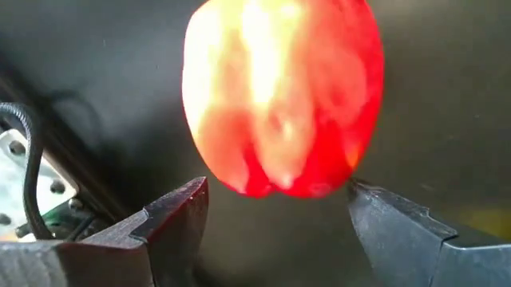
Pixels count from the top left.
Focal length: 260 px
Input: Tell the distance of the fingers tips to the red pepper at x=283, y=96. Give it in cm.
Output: 4.4 centimeters.
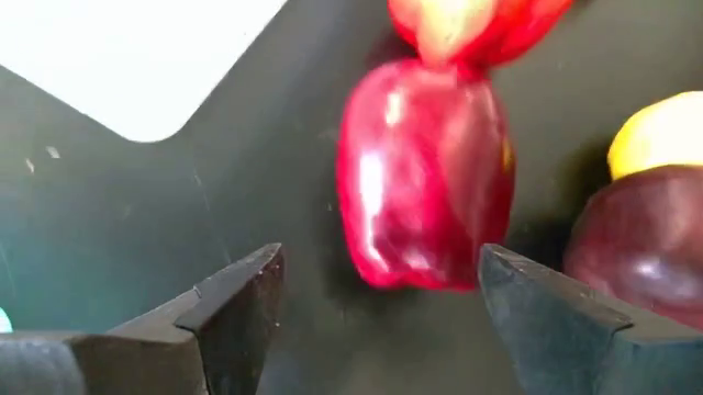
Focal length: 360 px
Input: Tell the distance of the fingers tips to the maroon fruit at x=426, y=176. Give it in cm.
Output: 3.4 centimeters.
